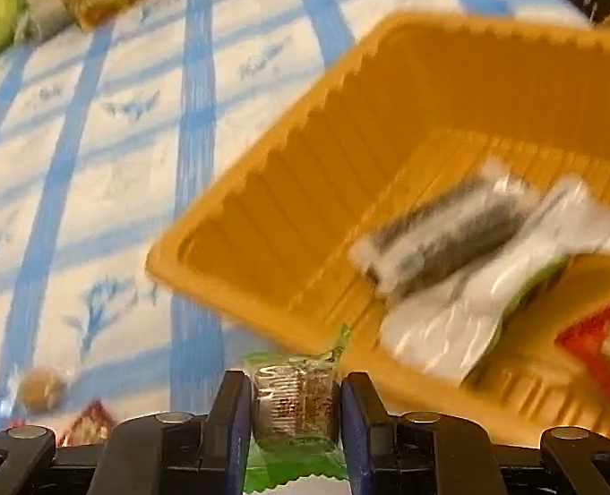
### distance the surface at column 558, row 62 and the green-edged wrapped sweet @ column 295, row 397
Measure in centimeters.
Roughly 25.3 cm.

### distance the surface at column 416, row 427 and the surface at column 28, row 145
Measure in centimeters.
Roughly 55.7 cm.

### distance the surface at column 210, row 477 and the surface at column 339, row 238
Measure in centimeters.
Roughly 26.5 cm.

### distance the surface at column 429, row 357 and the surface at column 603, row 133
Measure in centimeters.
Roughly 15.7 cm.

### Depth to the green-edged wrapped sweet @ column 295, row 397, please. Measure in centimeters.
Roughly 13.5 cm.

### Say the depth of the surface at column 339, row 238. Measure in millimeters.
Roughly 349 mm.

